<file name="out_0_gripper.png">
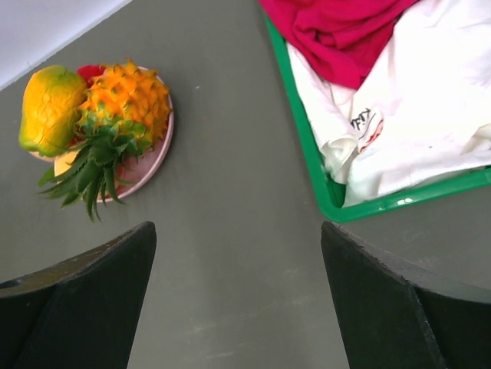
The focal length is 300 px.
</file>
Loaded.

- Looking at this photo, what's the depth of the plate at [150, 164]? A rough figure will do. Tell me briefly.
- The camera is 396 millimetres from the plate at [150, 164].
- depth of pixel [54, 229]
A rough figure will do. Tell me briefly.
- Somewhere near 453 millimetres.
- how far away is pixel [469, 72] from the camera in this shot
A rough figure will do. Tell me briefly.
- Around 257 millimetres.
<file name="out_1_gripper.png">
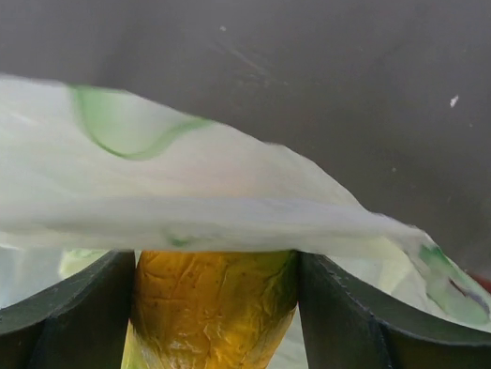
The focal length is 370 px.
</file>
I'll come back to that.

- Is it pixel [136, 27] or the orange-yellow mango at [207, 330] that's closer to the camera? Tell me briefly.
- The orange-yellow mango at [207, 330] is closer to the camera.
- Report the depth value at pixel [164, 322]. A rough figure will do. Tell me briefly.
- Pixel [164, 322] sits about 116 millimetres away.
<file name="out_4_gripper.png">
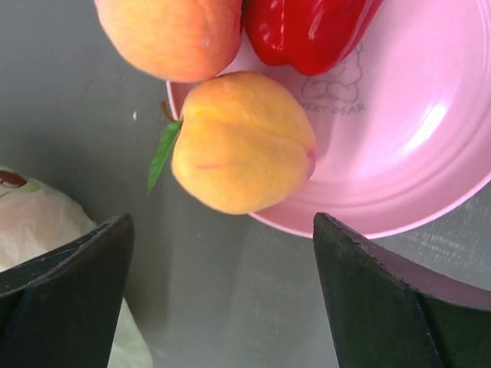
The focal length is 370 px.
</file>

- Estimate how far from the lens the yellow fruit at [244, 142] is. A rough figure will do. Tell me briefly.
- I'd say 171 millimetres.
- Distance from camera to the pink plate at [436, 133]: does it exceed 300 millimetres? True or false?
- False.
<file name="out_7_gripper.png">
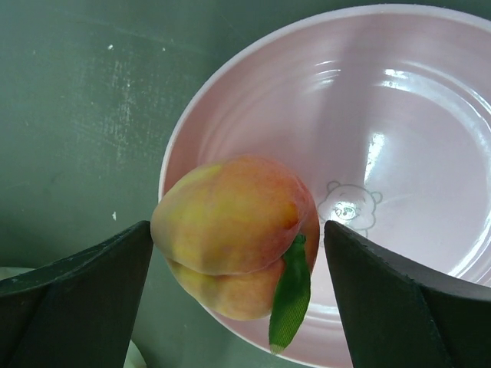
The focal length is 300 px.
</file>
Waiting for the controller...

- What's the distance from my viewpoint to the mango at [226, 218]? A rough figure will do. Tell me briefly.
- About 112 millimetres from the camera.
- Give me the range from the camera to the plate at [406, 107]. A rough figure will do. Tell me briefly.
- Estimated at 138 millimetres.
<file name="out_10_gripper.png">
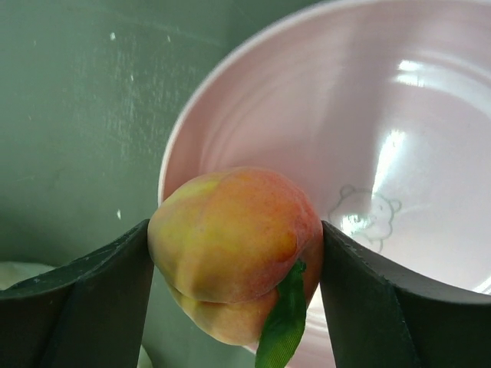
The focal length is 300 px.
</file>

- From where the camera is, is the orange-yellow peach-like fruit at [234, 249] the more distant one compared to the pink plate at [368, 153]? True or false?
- False.
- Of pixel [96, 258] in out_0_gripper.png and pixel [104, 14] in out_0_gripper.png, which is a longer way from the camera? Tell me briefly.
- My answer is pixel [104, 14] in out_0_gripper.png.
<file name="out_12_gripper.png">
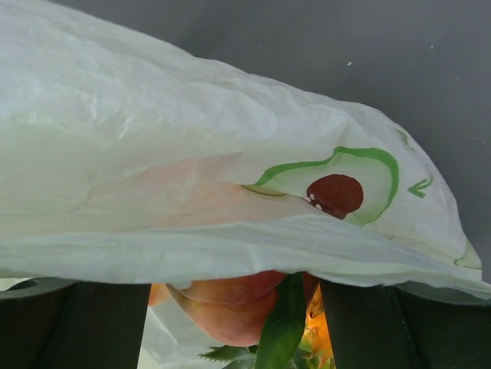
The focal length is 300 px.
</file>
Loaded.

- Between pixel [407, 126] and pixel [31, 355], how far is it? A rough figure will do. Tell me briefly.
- approx 231 millimetres
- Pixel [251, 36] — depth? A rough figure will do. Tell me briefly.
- About 227 millimetres from the camera.
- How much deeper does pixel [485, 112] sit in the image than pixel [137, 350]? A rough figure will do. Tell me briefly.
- Looks like 82 millimetres.
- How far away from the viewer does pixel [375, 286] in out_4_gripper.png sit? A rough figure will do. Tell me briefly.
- 89 millimetres, roughly.
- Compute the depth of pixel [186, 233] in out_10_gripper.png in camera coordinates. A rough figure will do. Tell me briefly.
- 105 millimetres from the camera.
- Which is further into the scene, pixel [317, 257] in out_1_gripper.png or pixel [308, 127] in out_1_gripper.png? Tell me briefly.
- Pixel [308, 127] in out_1_gripper.png lies farther out.
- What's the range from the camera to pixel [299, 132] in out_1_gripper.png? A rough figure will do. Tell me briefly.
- 271 millimetres, roughly.
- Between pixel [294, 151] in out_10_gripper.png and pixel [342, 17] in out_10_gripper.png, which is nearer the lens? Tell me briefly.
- That would be pixel [342, 17] in out_10_gripper.png.
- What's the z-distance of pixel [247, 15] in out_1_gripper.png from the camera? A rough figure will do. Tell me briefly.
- Maybe 277 millimetres.
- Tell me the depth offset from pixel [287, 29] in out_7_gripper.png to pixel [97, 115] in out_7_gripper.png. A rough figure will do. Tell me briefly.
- By about 57 millimetres.
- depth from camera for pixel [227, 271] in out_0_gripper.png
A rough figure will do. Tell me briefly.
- Estimated at 340 millimetres.
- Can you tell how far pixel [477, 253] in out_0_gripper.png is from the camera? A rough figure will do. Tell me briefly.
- Depth: 260 millimetres.
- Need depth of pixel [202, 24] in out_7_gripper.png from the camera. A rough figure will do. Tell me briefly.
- Pixel [202, 24] in out_7_gripper.png sits about 145 millimetres away.
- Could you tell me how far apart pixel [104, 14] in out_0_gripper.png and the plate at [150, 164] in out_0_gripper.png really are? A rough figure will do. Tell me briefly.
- It comes to 331 millimetres.
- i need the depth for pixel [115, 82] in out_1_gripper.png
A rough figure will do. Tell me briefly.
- 341 millimetres or so.
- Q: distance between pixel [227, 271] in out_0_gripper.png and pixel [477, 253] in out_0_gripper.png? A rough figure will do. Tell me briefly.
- It's about 241 millimetres.
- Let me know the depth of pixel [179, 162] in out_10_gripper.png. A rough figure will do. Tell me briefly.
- I'd say 143 millimetres.
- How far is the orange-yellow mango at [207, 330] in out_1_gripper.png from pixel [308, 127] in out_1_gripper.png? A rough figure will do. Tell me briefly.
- Best guess: 186 millimetres.
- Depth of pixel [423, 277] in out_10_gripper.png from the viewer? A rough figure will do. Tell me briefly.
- About 82 millimetres from the camera.
